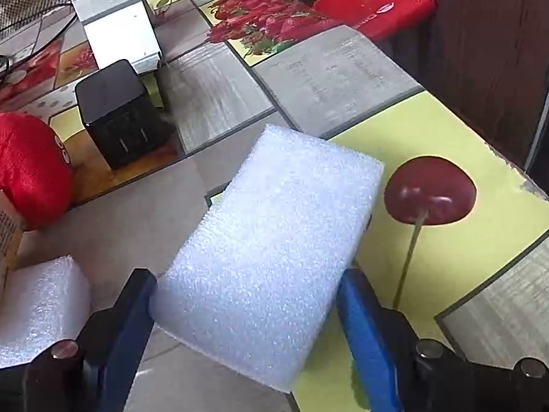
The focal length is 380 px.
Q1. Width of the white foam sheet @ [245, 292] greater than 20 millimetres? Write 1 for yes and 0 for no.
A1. 1

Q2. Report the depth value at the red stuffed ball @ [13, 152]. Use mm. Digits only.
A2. 155

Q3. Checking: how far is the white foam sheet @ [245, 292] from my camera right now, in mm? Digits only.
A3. 111

